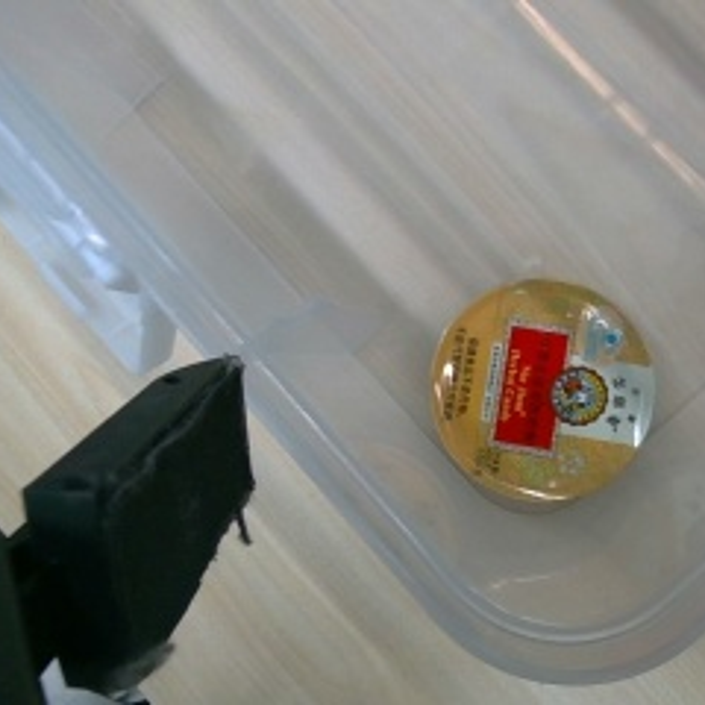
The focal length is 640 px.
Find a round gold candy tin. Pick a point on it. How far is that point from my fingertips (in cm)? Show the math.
Where the fingertips would meet: at (498, 389), depth: about 11.2 cm
Round gold candy tin: at (541, 365), depth: about 19.6 cm
Forward = object depth - fingertip depth = 19.6 - 11.2 = 8.4 cm
Right of the fingertips: about 2.0 cm
Down from the fingertips: about -0.2 cm
Total distance = sqrt(forward^2 + right^2 + down^2) = sqrt(8.4^2 + 2.0^2 + (-0.2)^2) = 8.6 cm
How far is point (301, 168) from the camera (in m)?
0.23
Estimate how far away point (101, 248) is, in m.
0.14
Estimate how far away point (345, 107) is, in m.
0.23
